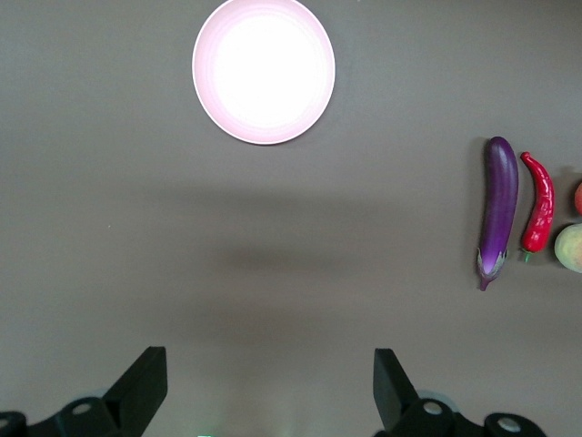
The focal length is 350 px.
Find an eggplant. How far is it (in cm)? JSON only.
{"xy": [500, 157], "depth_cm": 51.6}
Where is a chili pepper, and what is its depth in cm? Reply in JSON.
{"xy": [534, 240], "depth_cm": 55.7}
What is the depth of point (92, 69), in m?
0.502
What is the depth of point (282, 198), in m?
0.554
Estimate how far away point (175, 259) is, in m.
0.575
